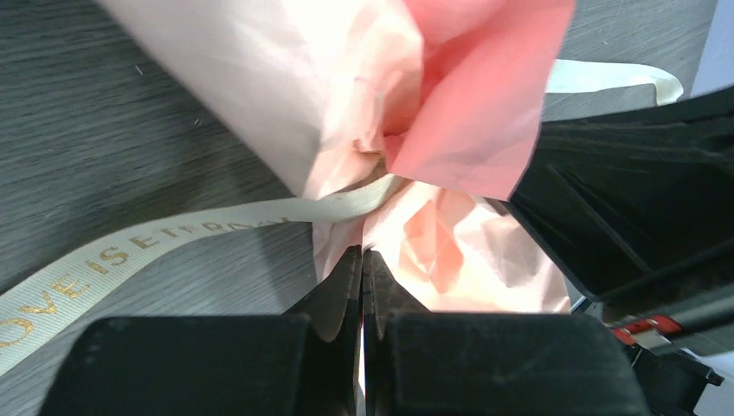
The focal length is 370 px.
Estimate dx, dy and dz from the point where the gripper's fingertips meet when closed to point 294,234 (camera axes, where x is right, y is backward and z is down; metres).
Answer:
(-0.033, -0.038, -0.006)

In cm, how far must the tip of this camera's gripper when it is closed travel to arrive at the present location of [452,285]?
5.3

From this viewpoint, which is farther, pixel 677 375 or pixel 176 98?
pixel 677 375

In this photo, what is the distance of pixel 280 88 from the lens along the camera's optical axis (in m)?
0.110

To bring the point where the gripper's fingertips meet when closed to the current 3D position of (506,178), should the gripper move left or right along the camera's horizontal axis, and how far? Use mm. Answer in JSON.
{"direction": "right", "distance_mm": 52}

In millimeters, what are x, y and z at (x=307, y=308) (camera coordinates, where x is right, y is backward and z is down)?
(-13, -85, 23)

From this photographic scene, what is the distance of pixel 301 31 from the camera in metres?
0.104

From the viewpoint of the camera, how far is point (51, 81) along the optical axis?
11.5 cm

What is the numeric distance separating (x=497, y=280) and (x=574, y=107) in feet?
0.744

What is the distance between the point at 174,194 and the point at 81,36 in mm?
59

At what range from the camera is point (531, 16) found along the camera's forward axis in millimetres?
116

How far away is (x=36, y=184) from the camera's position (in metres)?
0.121

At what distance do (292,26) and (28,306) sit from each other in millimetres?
132

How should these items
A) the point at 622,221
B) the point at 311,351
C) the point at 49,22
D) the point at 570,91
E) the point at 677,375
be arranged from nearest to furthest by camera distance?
the point at 311,351 < the point at 49,22 < the point at 622,221 < the point at 570,91 < the point at 677,375

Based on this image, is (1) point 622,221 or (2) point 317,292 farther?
(1) point 622,221

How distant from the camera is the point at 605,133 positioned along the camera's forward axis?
0.124m

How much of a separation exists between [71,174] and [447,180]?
0.129 meters

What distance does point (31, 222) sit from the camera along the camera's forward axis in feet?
0.403

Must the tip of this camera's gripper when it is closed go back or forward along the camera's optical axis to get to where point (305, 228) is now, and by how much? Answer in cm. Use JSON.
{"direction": "forward", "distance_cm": 4.1}

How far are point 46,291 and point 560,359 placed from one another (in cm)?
16.5

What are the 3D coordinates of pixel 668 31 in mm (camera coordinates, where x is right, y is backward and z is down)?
(318, -390, -187)

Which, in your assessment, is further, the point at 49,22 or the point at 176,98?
the point at 176,98

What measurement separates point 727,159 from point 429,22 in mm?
94

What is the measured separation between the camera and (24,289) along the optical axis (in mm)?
128

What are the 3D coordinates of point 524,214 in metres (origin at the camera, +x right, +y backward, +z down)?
(0.062, -0.148, 0.002)

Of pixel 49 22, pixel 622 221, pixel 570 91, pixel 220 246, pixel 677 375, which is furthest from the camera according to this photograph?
pixel 677 375

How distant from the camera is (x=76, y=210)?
129 mm
